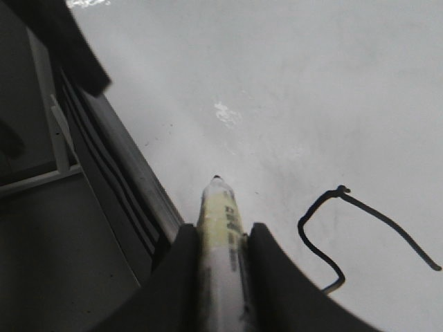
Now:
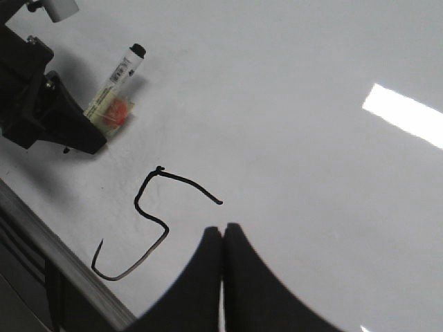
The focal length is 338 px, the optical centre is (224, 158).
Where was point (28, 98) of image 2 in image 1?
moved
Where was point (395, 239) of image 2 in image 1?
out of view
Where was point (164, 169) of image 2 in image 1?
[349, 192]
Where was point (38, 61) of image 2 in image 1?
moved
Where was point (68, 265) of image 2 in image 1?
hidden
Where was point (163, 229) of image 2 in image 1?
[337, 276]
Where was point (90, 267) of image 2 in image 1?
hidden
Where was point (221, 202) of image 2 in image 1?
[439, 267]
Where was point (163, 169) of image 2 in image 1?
[347, 191]
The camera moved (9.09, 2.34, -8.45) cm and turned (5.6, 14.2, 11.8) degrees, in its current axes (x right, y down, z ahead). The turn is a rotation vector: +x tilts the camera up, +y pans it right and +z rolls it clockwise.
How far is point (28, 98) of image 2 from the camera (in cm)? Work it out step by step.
Match in image 1: it moved, so can't triangulate
Depth by eye: about 24.5 cm
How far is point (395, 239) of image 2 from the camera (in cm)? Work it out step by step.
Match in image 1: out of view, so can't triangulate
Depth by eye: about 26.8 cm
